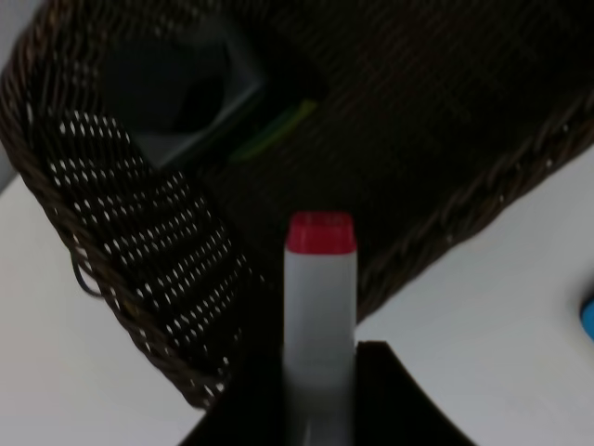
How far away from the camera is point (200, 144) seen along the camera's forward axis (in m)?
0.22

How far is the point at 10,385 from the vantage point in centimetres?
38.7

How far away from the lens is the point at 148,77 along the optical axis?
0.645 ft

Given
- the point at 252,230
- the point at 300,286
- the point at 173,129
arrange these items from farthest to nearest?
the point at 252,230, the point at 173,129, the point at 300,286

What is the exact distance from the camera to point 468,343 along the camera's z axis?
0.937 ft

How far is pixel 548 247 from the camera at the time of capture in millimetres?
269

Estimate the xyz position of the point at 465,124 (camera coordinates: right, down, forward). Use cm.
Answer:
(8.5, -5.3, 29.4)

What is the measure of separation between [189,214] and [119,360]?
0.11 m

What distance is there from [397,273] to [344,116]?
128 mm

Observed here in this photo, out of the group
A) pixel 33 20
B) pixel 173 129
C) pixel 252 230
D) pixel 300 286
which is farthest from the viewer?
pixel 252 230

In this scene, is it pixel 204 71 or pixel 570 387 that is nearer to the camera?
pixel 204 71

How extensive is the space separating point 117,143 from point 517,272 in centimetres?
22.3

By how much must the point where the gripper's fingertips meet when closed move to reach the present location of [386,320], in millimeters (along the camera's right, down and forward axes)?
(42, 20, 174)

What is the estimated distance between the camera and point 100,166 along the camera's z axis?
30.3cm

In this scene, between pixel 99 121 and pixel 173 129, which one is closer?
pixel 173 129

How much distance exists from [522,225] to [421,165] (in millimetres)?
61

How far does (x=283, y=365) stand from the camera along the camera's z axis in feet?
0.35

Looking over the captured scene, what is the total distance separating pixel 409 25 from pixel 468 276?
0.440 ft

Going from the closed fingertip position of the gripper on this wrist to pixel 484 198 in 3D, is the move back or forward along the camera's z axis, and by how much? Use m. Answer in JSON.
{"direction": "forward", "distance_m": 0.077}

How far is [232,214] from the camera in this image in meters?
0.34

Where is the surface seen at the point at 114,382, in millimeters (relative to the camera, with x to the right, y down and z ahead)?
(-118, 99, 358)

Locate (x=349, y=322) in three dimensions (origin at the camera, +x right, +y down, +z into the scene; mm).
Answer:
(9, 18, 104)

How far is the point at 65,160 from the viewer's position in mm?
289

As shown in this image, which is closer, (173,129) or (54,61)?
(173,129)

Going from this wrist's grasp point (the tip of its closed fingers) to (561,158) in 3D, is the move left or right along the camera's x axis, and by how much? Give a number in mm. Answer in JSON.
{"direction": "right", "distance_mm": 79}

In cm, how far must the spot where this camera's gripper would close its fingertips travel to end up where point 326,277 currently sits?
3.1
